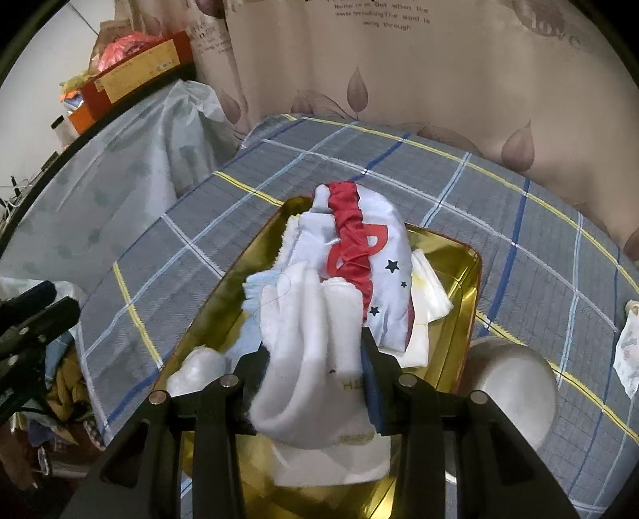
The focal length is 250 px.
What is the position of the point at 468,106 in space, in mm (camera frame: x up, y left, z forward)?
(233, -212, 240)

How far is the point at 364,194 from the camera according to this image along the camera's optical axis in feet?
0.554

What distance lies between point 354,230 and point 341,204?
19mm

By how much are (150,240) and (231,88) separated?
13.45 inches

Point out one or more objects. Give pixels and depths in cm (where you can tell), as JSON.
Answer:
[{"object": "gold tray", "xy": [465, 280], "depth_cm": 17.5}, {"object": "crumpled printed scrap", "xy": [629, 351]}, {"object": "pale folded cloth", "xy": [429, 292], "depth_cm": 17.2}, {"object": "white sock", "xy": [308, 359], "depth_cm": 9.0}]

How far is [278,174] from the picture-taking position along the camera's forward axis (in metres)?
0.321

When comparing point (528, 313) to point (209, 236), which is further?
point (209, 236)

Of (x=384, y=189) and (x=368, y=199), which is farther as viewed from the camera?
(x=384, y=189)

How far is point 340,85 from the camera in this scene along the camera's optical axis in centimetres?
35.4

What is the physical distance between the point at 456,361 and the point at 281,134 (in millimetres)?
432

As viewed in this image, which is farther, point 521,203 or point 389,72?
point 389,72

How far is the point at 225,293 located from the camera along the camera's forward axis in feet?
0.591

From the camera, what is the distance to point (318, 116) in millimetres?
424

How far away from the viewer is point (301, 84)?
390 mm

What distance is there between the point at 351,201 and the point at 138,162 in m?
0.700

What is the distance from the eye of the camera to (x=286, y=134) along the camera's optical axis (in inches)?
15.44

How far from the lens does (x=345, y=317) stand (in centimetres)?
10.8

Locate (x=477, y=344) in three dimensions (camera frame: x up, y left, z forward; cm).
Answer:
(-6.0, -12.9, 16.3)
